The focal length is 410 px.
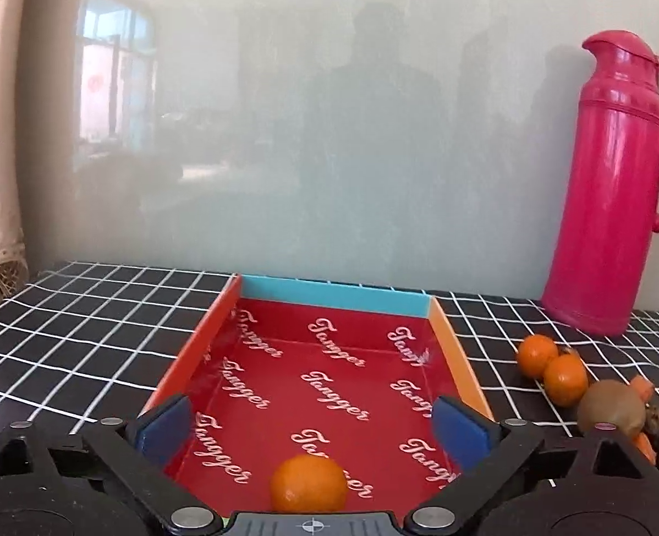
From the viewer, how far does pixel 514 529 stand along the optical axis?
0.05m

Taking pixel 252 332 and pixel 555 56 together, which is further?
pixel 555 56

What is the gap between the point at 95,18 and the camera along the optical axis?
442 millimetres

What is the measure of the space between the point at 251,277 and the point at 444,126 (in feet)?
1.06

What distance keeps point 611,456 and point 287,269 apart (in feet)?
1.63

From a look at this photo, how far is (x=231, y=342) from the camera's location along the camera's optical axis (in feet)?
1.07

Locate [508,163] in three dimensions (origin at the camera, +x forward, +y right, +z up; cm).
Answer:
(50.2, 23.9, 14.2)

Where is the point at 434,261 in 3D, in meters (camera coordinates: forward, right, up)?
(0.544, 0.142, 0.010)

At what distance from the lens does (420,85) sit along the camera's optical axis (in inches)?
18.79

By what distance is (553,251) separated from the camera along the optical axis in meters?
0.53

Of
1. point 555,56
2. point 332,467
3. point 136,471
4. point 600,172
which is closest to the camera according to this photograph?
point 136,471

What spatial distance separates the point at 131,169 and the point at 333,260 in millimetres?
311

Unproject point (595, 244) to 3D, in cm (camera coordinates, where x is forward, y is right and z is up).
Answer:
(42.1, 32.1, 3.5)

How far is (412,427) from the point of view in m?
0.26

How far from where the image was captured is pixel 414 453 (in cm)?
23.8

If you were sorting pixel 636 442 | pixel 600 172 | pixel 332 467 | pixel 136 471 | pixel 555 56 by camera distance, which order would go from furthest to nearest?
pixel 555 56 > pixel 600 172 > pixel 636 442 > pixel 332 467 > pixel 136 471

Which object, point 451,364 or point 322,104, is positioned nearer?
point 451,364

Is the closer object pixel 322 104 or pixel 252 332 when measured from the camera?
pixel 252 332

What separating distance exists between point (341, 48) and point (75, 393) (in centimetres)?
47.2

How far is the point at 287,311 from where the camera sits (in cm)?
35.0

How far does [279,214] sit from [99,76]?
337 mm

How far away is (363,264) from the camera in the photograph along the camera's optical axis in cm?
55.0

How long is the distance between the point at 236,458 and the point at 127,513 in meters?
0.18
